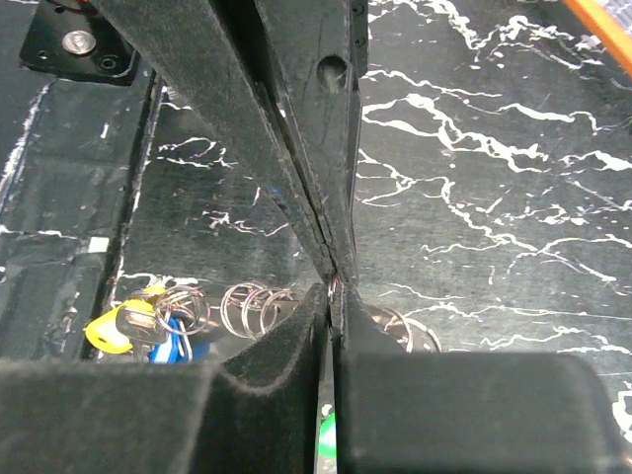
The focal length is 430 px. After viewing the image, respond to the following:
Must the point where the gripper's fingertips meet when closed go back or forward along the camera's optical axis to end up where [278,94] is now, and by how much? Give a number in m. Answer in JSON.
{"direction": "back", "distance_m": 0.037}

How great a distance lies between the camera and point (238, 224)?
10.83 inches

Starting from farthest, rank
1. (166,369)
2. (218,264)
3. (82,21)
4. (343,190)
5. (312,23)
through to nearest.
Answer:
(82,21), (218,264), (343,190), (312,23), (166,369)

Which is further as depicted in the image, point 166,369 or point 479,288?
point 479,288

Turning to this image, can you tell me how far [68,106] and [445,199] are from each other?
10.26 inches

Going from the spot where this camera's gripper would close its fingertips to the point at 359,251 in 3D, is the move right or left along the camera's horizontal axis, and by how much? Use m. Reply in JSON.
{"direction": "right", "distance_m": 0.023}

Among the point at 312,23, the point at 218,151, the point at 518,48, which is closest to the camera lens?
the point at 312,23

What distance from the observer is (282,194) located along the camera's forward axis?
129 millimetres

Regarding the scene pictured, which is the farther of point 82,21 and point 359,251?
point 82,21

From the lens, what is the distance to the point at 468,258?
0.280 m

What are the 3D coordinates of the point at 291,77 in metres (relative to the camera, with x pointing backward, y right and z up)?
(-0.106, -0.006, 0.039)

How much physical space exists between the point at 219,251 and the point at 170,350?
63 millimetres

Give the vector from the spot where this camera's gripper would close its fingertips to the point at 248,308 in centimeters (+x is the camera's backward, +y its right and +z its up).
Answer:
(-10.8, -4.5, -2.3)

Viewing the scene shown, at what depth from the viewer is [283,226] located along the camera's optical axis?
0.277m

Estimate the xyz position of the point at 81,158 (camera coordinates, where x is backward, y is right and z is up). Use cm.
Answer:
(-28.4, -14.8, 5.0)

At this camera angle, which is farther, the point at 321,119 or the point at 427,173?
the point at 427,173

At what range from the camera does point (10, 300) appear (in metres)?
0.251

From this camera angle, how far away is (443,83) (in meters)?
0.330

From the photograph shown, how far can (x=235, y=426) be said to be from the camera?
0.050 metres

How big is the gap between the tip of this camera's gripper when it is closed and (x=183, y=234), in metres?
0.150

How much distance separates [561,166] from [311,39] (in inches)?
11.20

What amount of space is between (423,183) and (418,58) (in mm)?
112

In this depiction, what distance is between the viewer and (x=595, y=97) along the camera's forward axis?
34.1 centimetres

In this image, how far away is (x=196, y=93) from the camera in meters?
0.107

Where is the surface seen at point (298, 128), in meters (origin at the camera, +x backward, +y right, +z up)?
(-0.116, -0.004, 0.029)

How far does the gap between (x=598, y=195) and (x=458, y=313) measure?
0.154 metres

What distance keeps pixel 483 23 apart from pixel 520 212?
17.8 cm
